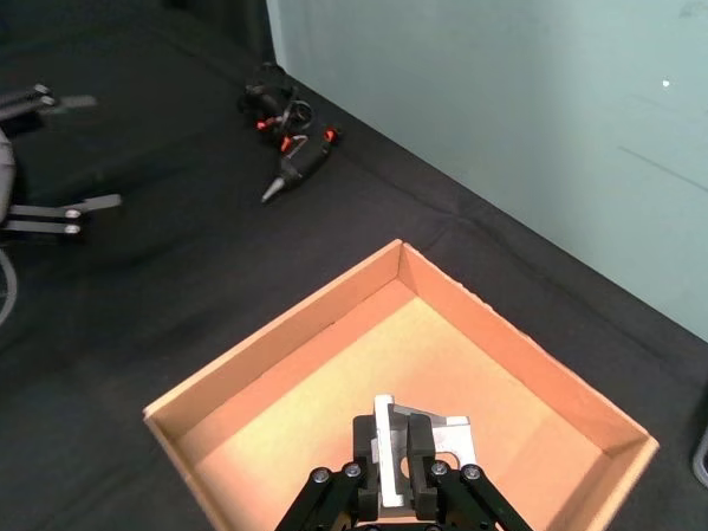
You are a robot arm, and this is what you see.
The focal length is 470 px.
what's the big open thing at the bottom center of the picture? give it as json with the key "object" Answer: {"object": "cardboard box"}
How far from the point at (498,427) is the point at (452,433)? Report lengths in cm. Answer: 15.5 cm
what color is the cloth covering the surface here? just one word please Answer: black
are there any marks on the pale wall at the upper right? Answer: yes, there's a thin dark line and a small bright spot on it.
